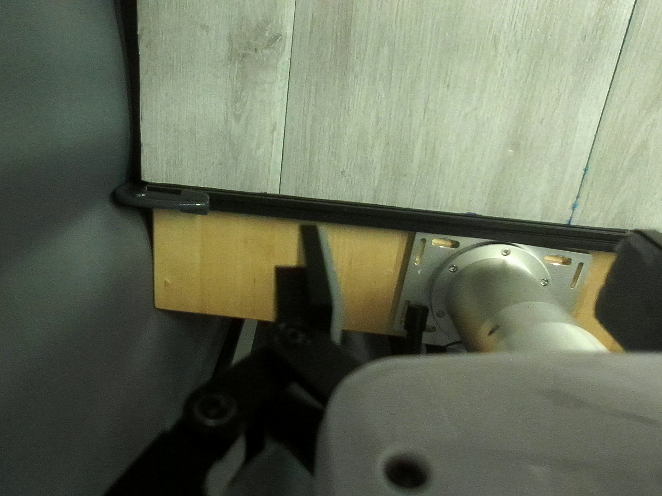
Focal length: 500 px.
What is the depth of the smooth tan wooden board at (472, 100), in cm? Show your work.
Actual size: about 30.3 cm
Opposite edges: (289, 85), (600, 111)
Apparent size = sqrt((600 - 289)^2 + (111 - 85)^2) = 312 px
Depth = focal length * actual size / apparent size = 500 * 30.3 / 312 = 48.6 cm
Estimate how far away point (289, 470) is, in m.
0.632
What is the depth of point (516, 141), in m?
0.497
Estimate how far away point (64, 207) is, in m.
0.427
